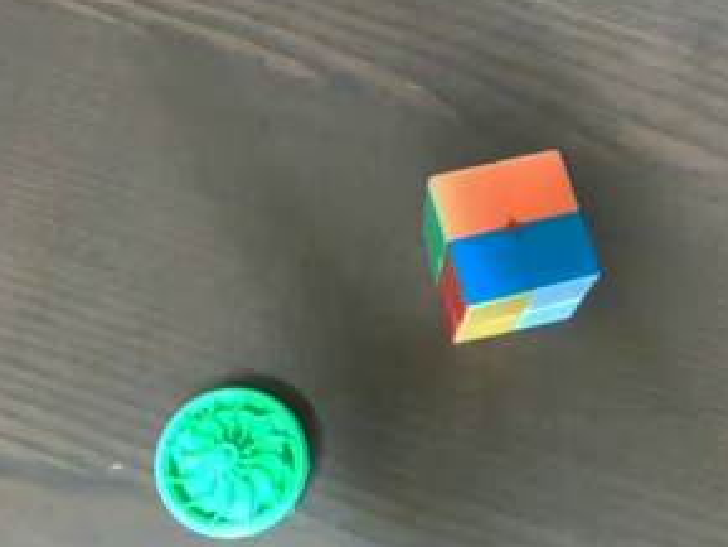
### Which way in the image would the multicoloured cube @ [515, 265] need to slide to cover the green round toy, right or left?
Left

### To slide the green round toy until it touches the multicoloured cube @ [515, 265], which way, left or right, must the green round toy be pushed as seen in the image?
Right

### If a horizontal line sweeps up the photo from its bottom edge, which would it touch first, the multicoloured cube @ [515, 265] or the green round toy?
The green round toy

